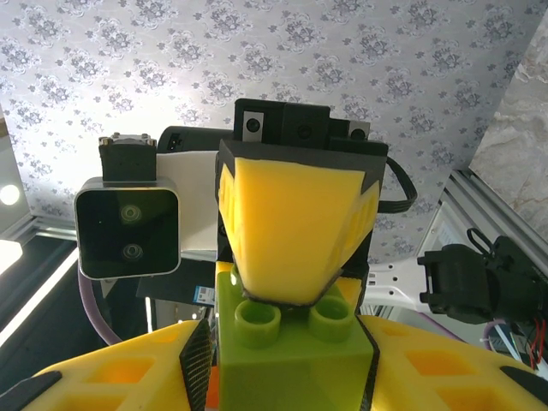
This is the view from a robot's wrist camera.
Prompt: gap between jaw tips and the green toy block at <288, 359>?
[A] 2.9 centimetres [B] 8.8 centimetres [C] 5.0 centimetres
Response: A

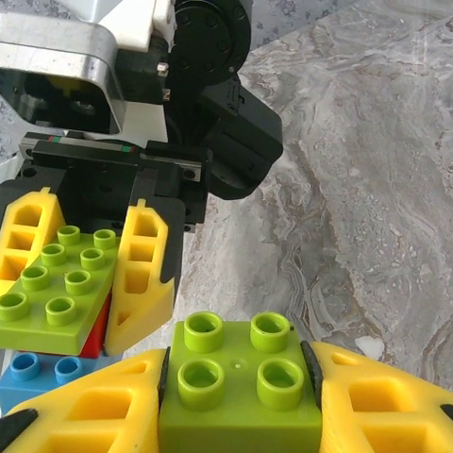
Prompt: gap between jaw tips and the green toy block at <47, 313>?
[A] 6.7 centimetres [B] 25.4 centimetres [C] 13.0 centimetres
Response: A

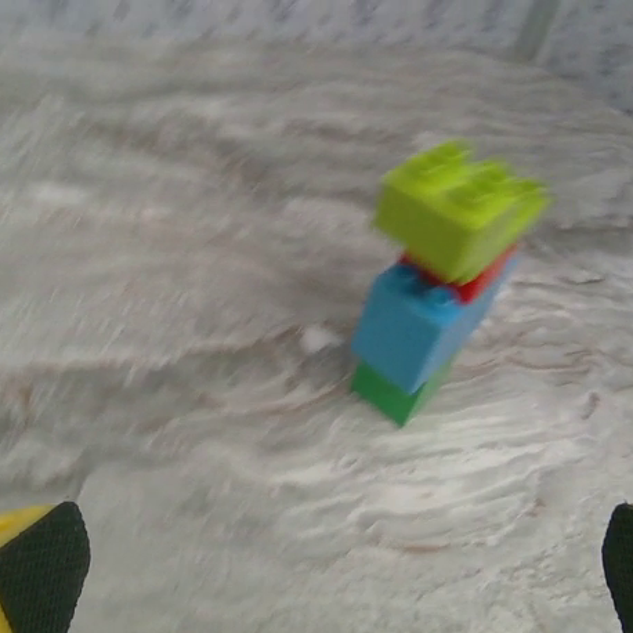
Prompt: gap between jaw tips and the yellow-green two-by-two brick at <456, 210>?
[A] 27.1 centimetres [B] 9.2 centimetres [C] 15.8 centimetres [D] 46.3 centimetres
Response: B

